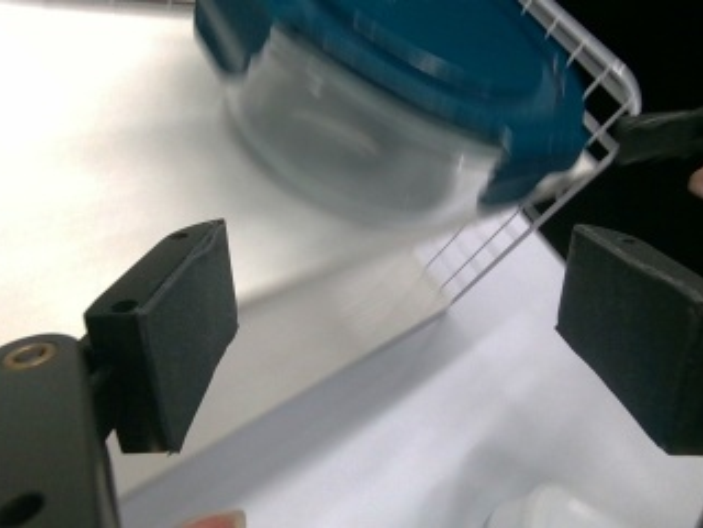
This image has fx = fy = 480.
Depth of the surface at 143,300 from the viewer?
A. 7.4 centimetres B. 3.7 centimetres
A. 7.4 centimetres
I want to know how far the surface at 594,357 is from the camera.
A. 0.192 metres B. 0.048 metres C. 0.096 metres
C. 0.096 metres
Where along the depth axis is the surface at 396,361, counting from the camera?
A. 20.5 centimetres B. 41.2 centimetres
B. 41.2 centimetres
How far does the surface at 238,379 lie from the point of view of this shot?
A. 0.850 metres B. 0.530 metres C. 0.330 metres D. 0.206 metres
C. 0.330 metres
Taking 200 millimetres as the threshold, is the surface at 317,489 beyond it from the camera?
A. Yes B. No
A. Yes
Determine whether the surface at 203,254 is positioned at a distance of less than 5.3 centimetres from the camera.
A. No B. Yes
A. No
